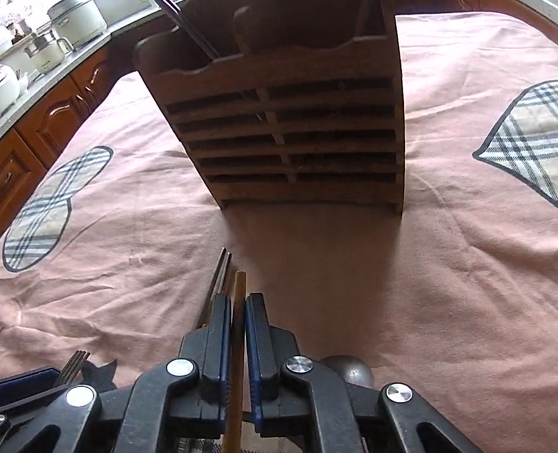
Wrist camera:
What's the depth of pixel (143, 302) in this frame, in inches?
Close to 8.3 in.

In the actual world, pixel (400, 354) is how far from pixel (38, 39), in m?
It's about 1.740 m.

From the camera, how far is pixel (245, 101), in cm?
Its depth is about 17.2 cm.

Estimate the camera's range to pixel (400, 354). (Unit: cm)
Looks like 14.8 cm.

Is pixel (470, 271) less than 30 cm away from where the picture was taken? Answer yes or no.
yes

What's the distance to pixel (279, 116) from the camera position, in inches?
Close to 6.9 in.

